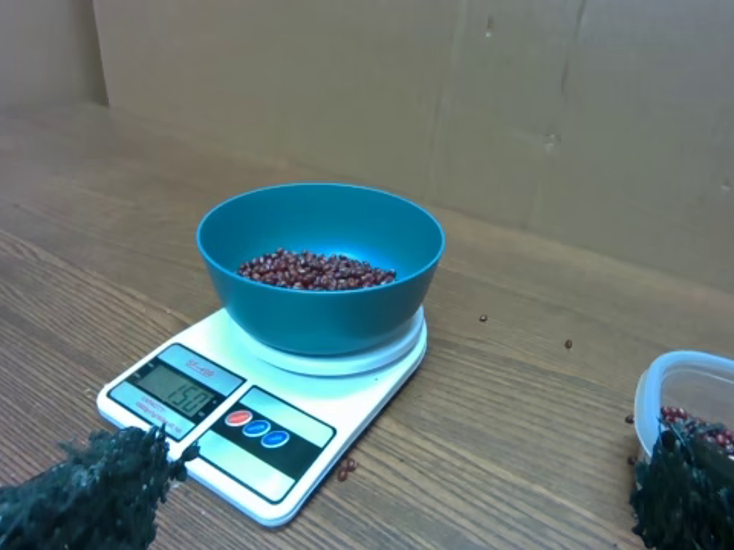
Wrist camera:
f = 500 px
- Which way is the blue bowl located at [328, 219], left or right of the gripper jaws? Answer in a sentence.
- Measured against the claw, the blue bowl located at [328, 219] lies left.
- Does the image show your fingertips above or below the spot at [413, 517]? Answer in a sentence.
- In the image, the fingertips are above the spot at [413, 517].
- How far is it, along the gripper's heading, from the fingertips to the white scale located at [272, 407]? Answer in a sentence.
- In the pointing direction, the distance still to close between the jaws and the white scale located at [272, 407] is 17.3 centimeters.
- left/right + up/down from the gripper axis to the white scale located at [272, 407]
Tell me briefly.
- You'd move 8.6 centimeters to the left and 13.3 centimeters down.
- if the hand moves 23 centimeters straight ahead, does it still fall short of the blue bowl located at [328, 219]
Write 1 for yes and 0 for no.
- 1
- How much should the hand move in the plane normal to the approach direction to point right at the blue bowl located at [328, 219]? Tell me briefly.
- It's 7.2 centimeters to the left and 6.3 centimeters down.
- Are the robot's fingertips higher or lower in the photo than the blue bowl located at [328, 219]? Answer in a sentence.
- The robot's fingertips are lower in the photo.
